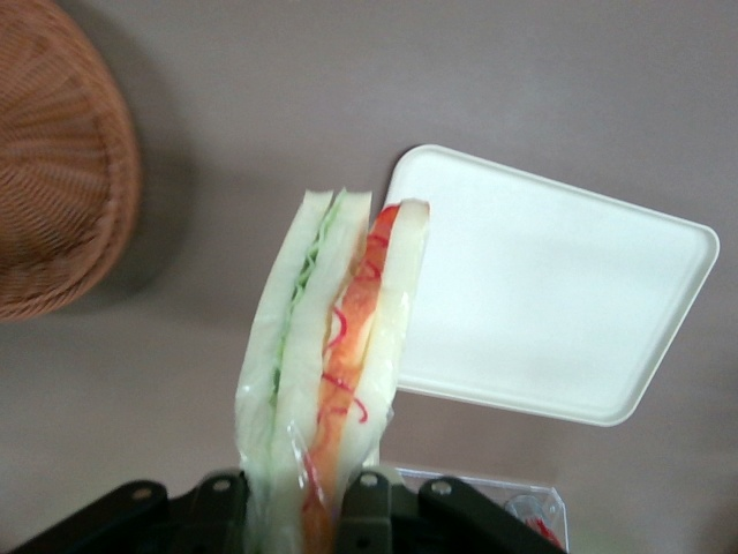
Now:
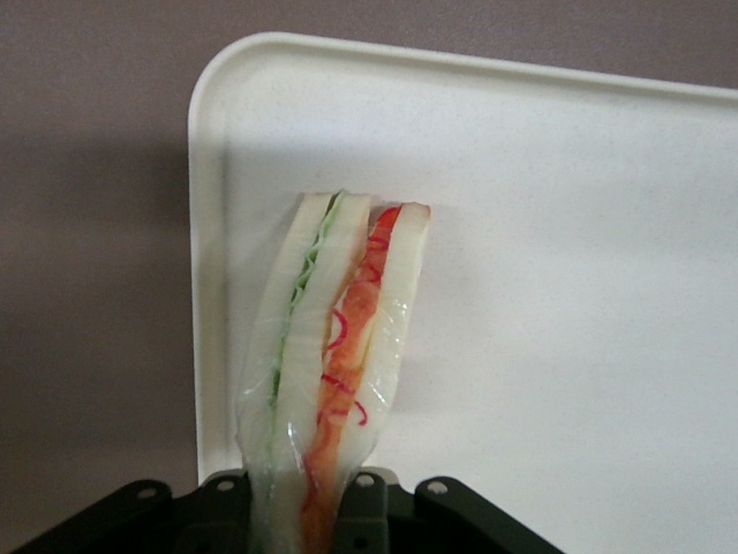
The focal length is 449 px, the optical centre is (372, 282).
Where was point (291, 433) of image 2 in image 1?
moved
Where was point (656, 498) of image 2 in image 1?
[549, 365]
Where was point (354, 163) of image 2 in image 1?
[451, 197]
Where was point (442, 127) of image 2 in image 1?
[487, 189]
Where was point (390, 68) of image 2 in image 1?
[473, 164]
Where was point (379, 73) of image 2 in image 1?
[469, 165]
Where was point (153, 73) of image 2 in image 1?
[383, 150]
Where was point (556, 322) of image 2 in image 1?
[518, 275]
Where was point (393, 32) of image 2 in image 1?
[476, 151]
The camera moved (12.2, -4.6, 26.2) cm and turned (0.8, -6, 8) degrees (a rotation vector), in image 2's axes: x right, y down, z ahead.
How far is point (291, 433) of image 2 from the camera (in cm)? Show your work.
In image 1: it moved, so can't triangulate
Depth: about 11.2 cm
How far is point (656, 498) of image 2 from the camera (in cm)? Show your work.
In image 1: (549, 365)
Lens distortion: small
Without the rotation = (549, 365) rotated by (-0.8, 6, -8) degrees = (617, 346)
Shift in y = 346 - 498 = -152 px
Pixels from centre = 346 - 282 = 64 px
Depth = (focal length * move down - pixels from centre * move ahead) / shift = (449 * (-4.6) - 64 * 26.2) / (-152) = (-2065.4 - 1676.8) / (-152) = -3742.2 / (-152) = 24.6 cm
